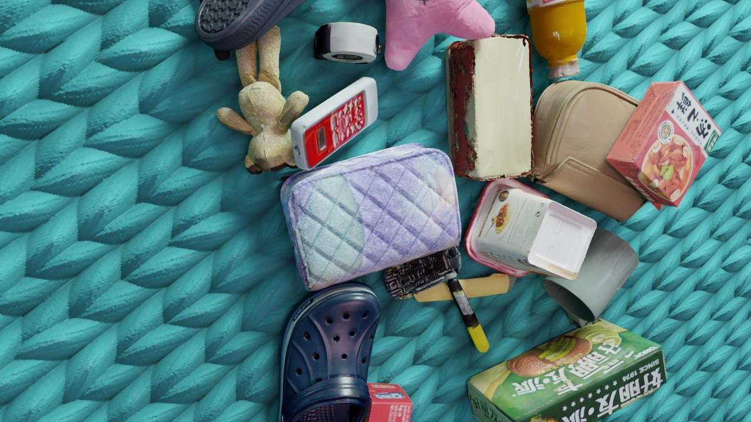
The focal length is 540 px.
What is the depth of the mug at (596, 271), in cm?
74.7
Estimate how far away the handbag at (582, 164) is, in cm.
70.2
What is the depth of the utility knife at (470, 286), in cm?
70.6
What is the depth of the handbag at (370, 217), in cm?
61.1
